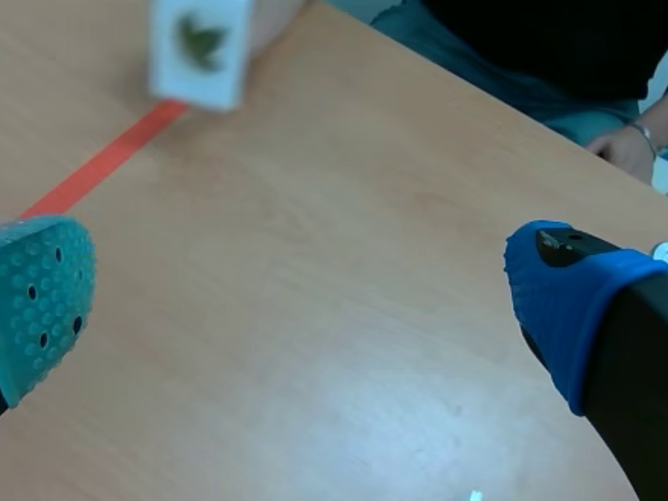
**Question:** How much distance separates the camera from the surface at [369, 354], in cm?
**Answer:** 42.4

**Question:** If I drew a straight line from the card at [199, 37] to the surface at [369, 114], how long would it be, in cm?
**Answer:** 20.3

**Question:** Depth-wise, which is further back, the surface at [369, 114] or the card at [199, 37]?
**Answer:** surface at [369, 114]

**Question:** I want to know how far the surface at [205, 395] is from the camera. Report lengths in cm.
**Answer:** 37.9

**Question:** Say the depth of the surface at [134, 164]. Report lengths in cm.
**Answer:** 46.5

